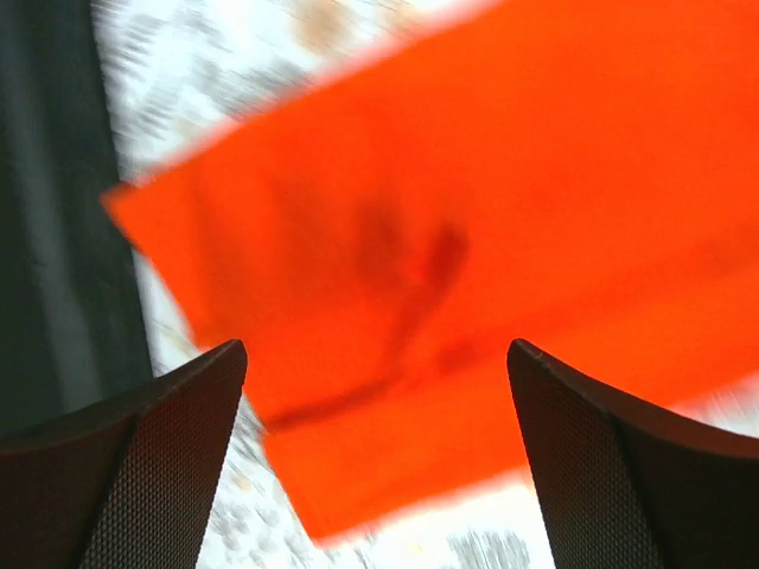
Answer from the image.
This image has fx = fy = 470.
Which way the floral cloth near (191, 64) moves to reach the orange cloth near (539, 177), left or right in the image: right.
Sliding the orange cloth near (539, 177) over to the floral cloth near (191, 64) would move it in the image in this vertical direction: up.
